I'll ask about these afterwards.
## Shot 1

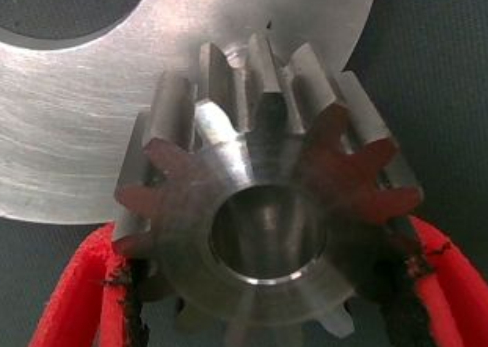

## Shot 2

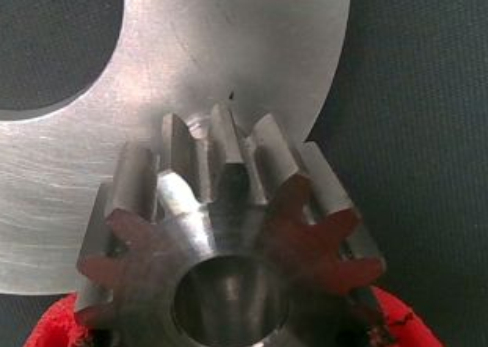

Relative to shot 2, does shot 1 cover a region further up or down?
Down.
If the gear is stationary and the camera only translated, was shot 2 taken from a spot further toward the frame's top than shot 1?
Yes.
